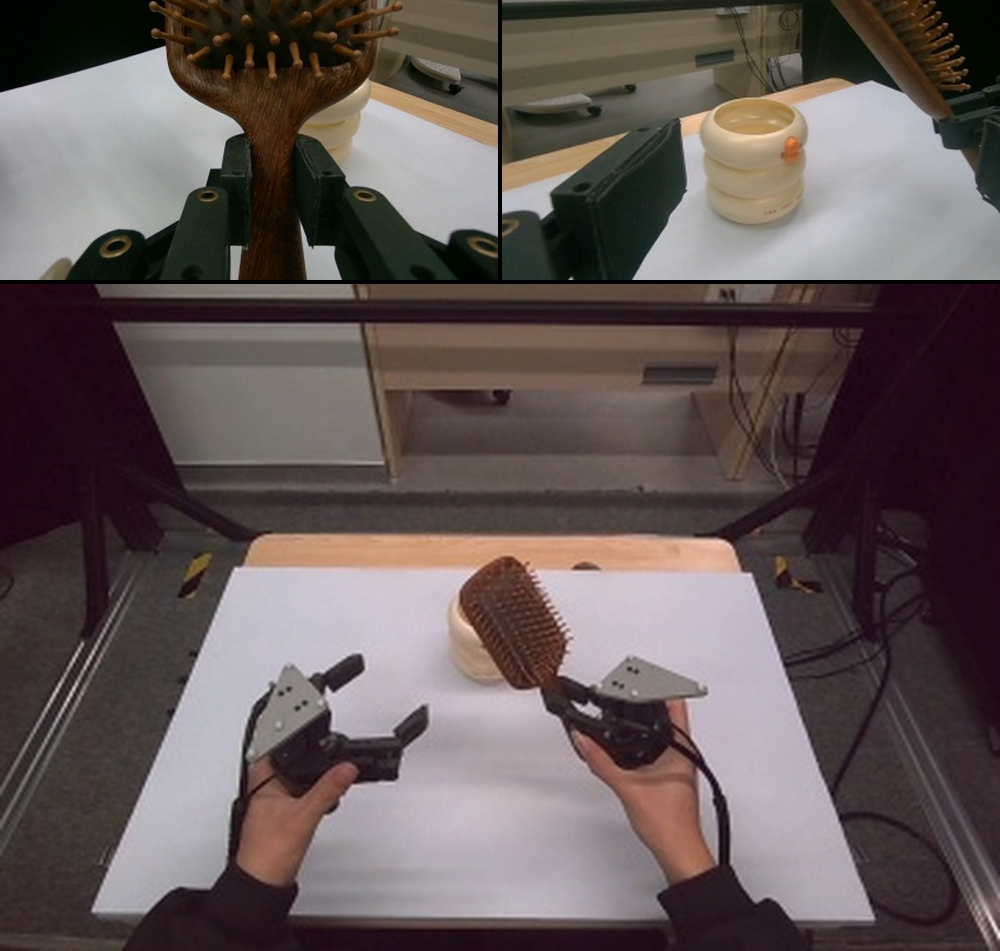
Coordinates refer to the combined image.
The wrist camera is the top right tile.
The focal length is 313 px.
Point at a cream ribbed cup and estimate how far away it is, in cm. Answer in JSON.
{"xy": [753, 159], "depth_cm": 26.6}
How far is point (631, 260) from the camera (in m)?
0.067
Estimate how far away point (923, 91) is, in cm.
19.3
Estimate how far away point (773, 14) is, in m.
1.672
